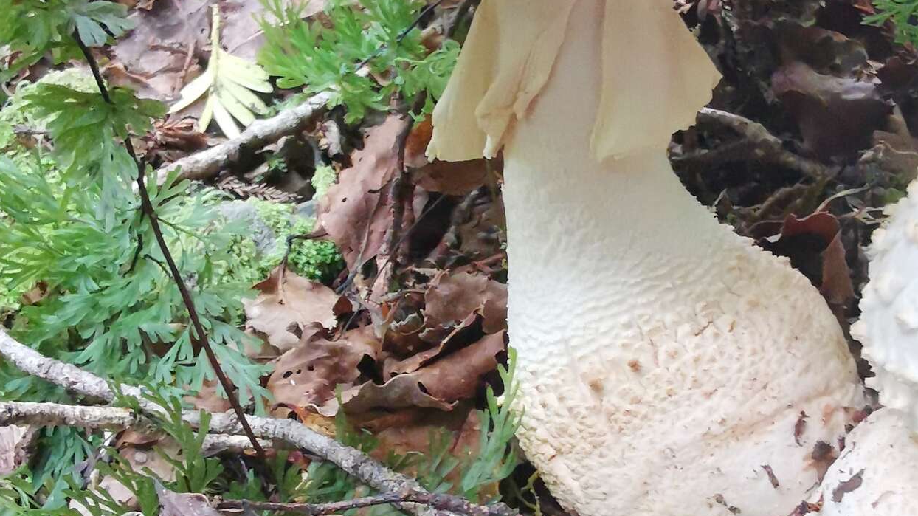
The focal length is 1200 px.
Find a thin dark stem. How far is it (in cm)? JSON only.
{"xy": [181, 280], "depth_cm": 26.7}
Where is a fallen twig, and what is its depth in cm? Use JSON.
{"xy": [123, 421], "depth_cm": 28.0}
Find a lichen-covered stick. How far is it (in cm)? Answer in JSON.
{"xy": [294, 438], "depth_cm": 26.7}
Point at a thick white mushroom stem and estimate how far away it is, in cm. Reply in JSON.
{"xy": [623, 236], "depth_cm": 24.8}
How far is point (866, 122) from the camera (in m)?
0.299
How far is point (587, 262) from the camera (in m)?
0.249
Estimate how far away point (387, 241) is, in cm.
34.1
